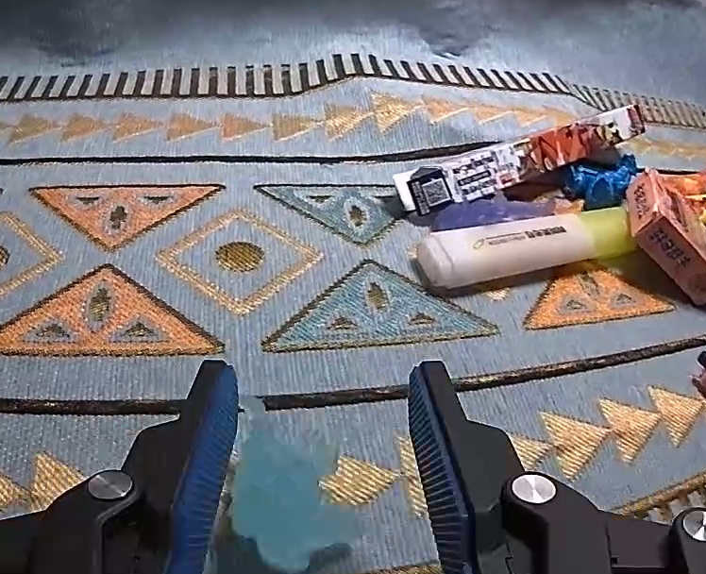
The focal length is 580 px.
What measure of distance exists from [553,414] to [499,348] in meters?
0.031

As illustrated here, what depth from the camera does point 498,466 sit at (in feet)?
0.278

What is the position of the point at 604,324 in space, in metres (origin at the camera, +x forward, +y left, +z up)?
(0.219, -0.101, -0.017)

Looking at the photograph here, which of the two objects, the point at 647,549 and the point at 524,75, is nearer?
the point at 647,549

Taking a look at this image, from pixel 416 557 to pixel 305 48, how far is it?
270 mm

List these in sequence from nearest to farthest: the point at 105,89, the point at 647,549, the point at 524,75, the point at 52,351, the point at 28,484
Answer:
the point at 647,549
the point at 28,484
the point at 52,351
the point at 105,89
the point at 524,75

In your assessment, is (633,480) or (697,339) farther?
(697,339)

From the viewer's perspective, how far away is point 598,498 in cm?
16.3

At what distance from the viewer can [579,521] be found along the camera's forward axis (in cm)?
6.9

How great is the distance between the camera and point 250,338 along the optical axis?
0.603ft

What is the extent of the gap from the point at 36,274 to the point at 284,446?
0.106 m

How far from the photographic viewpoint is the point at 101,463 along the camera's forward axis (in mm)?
143

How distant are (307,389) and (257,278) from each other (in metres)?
0.048

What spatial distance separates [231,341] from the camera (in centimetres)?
18.2

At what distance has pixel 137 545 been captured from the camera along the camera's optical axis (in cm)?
6.7

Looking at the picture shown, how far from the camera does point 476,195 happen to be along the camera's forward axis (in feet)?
0.791

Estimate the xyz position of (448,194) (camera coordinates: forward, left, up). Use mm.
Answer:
(236, -40, 38)

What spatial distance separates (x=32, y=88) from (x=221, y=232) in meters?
0.155

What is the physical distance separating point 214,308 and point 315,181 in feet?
0.274

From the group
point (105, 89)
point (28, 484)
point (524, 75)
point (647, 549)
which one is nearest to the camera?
point (647, 549)

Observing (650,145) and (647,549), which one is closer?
(647,549)

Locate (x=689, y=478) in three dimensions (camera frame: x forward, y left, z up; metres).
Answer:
(0.171, -0.118, -0.069)

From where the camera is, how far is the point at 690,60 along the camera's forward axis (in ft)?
1.295
